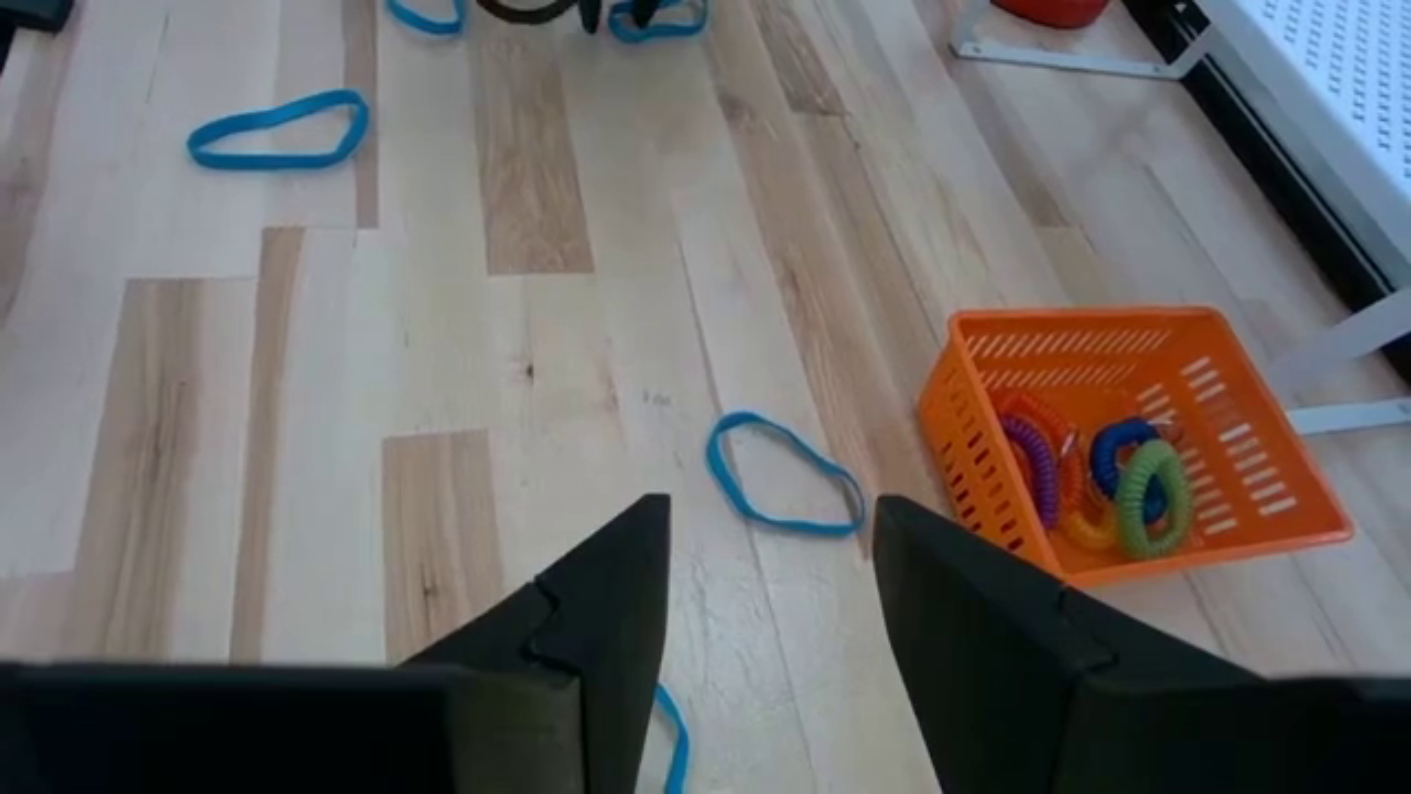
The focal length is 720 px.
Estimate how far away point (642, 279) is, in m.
0.33
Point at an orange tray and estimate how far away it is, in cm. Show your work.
Location: (1114, 362)
Opposite edges: (938, 463), (1280, 406)
Span in pixels = sqrt((1280 - 938)^2 + (463 - 406)^2) = 347 px
True span: about 15.3 cm
Depth = focal length * true span / span in pixels = 720 * 15.3 / 347 = 31.7 cm
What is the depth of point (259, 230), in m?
0.29
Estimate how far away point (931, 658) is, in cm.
8.4
